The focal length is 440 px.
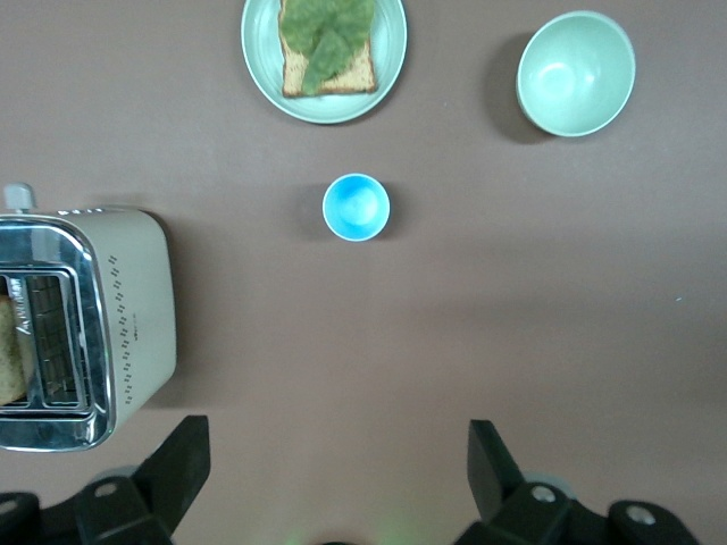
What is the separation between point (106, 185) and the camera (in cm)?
58.2

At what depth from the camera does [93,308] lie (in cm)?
43.5

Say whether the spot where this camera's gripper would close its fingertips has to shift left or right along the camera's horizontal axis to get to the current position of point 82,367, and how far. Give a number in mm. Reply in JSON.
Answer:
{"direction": "left", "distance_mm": 284}

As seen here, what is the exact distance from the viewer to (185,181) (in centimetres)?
58.1

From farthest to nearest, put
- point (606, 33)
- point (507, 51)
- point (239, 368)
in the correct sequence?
1. point (239, 368)
2. point (507, 51)
3. point (606, 33)

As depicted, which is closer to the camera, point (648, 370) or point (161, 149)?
point (161, 149)

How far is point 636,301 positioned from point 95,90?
77.8 centimetres

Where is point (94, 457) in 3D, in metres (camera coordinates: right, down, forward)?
(-0.412, 0.272, 0.660)

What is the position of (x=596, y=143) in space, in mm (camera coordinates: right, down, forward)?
(301, -175, 573)

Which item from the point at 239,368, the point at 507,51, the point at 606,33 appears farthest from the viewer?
the point at 239,368

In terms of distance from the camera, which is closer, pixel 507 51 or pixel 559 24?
pixel 559 24

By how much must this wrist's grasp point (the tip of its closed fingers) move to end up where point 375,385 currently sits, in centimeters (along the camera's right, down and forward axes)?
(2.2, 9.4, 47.3)

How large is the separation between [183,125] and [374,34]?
0.269m

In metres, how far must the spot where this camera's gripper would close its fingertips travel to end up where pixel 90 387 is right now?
0.404

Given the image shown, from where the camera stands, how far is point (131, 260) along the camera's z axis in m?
0.492

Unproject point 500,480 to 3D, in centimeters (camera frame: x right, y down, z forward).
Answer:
(3.5, 5.3, 11.5)

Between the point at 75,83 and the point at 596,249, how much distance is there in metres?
0.719

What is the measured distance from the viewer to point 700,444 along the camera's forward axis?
2.151 ft

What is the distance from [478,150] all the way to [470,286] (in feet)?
0.598

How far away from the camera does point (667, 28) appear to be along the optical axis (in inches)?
21.52

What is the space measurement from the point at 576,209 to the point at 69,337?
24.42 inches

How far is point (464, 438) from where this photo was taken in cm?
65.4

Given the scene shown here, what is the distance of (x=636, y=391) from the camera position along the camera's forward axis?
25.16 inches

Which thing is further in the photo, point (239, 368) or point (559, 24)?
point (239, 368)

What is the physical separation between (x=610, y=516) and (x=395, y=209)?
513mm

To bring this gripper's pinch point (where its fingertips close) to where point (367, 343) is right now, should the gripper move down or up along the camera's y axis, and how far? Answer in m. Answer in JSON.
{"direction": "down", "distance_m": 0.031}

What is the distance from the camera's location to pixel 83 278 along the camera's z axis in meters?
0.428
